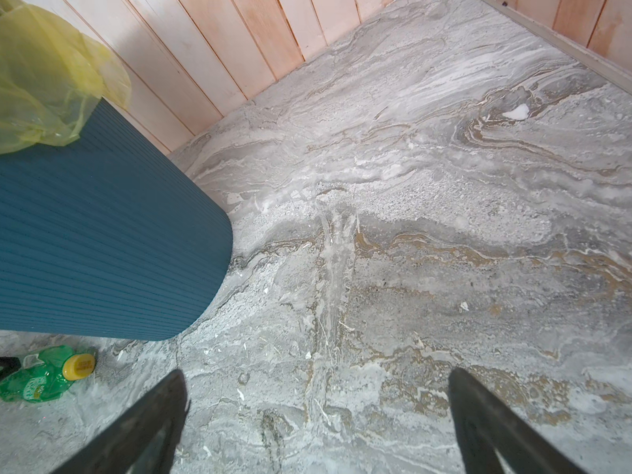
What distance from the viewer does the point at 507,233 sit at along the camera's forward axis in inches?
8.77

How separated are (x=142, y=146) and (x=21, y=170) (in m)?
0.10

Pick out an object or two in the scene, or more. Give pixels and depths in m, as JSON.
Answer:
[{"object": "bin", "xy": [78, 246], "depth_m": 0.203}, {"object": "crushed green plastic bottle", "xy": [39, 379], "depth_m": 0.372}]

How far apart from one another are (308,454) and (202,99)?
573 mm

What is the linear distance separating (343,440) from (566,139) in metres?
0.31

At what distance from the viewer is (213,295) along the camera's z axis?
1.085ft

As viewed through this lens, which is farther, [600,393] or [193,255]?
[193,255]

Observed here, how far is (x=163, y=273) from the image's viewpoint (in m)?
0.27

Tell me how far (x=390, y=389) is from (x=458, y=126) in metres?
0.26

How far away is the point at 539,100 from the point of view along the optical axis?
10.16 inches

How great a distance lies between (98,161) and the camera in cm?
20.5

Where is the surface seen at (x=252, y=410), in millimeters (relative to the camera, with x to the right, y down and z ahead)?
(-60, 154, 254)

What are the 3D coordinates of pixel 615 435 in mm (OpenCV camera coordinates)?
(174, 108, 156)

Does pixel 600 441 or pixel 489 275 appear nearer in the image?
pixel 600 441

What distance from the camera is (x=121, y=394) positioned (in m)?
0.33

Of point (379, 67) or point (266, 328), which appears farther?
point (379, 67)

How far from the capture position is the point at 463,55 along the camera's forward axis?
1.063ft

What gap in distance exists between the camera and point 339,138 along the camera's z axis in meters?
0.36
